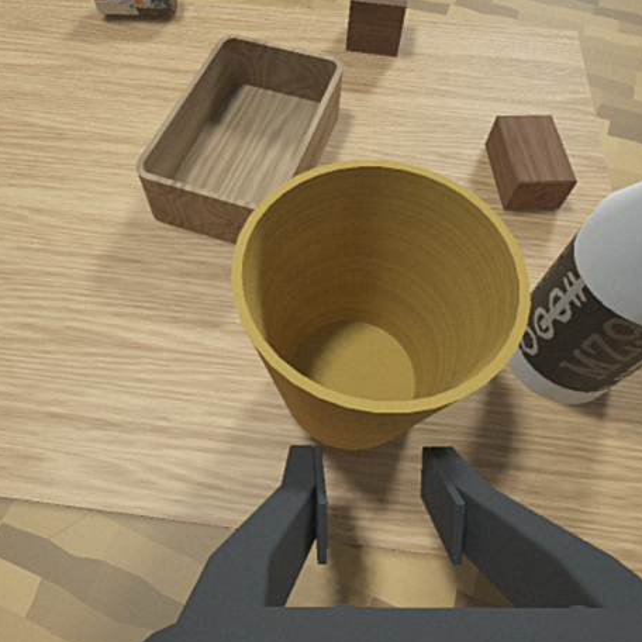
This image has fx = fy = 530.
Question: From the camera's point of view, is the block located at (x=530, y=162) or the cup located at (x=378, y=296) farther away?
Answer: the block

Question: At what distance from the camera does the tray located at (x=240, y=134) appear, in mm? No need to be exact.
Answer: 300mm

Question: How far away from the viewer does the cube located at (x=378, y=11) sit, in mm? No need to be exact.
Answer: 316mm

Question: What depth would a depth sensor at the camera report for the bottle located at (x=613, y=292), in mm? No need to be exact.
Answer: 171mm

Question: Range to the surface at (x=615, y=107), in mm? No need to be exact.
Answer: 329mm

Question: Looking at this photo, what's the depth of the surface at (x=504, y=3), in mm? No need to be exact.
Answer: 376mm

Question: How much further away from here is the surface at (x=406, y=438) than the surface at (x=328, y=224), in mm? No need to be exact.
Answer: 33mm

